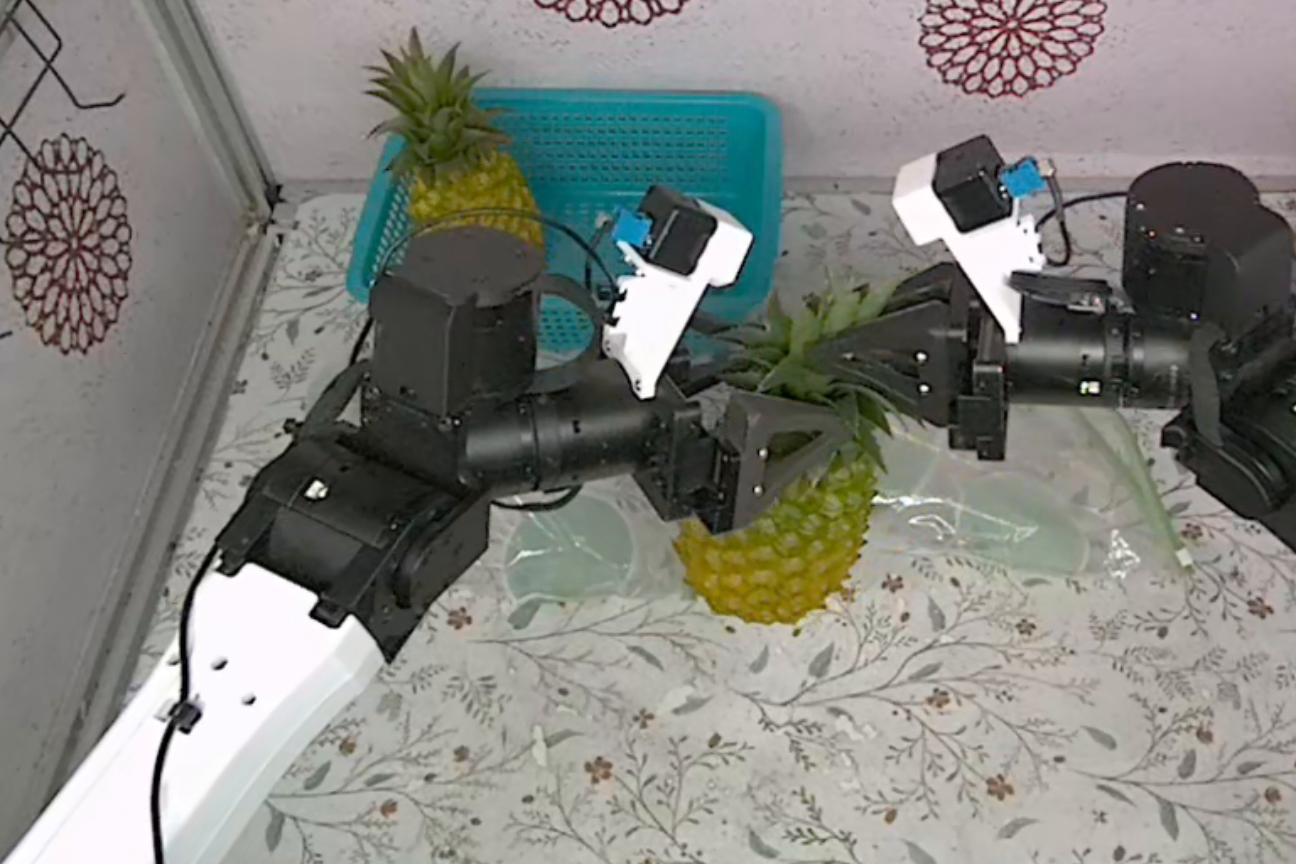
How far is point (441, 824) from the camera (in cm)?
85.7
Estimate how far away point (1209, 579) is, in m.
0.976
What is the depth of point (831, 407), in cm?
62.4
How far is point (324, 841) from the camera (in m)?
0.848
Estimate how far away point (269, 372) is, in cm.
109.9
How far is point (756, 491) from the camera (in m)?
0.591
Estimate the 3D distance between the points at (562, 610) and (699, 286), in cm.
46.6
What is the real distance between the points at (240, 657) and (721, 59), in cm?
81.4
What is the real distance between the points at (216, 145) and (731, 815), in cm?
78.7
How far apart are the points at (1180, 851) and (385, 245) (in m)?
0.780
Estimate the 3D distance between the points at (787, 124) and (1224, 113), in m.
0.431
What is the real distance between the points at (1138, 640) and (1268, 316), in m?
0.467
